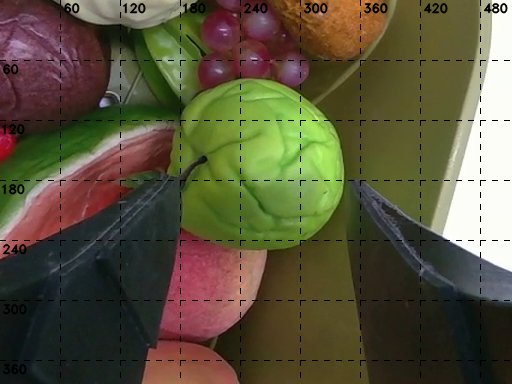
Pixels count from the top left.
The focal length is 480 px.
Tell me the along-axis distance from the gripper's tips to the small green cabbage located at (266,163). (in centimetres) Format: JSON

{"answer_cm": 1.2}

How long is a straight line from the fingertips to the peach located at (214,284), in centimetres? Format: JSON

{"answer_cm": 6.6}

